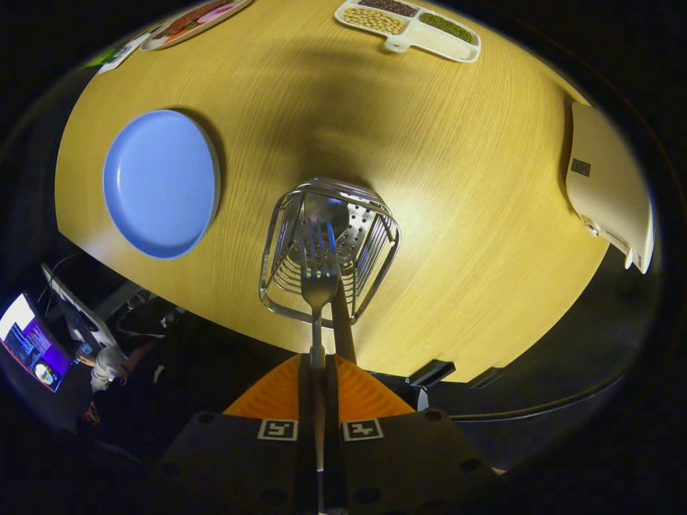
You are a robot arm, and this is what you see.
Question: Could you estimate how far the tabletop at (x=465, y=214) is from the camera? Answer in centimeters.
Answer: 21.3 centimeters.

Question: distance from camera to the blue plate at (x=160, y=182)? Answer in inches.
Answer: 8.1 inches.

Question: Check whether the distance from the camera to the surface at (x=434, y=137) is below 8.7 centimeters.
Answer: Nope.

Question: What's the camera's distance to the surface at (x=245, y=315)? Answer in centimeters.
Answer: 30.2 centimeters.

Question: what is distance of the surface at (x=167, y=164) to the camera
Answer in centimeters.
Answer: 19.5 centimeters.

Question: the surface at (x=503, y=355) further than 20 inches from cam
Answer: Nope.

